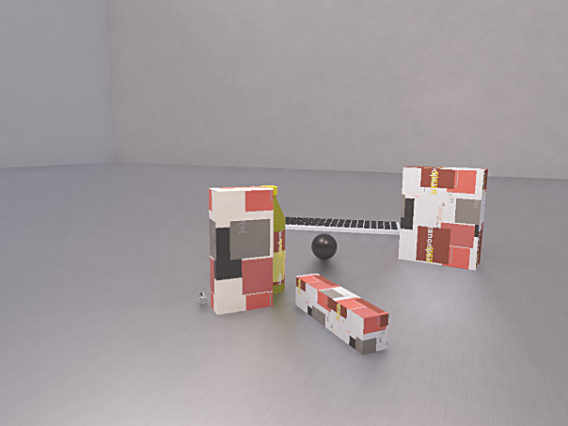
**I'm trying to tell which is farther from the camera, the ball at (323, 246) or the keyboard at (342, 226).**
The keyboard

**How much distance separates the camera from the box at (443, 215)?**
89.5 cm

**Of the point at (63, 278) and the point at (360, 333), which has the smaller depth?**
The point at (360, 333)

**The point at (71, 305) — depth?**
67.6 cm

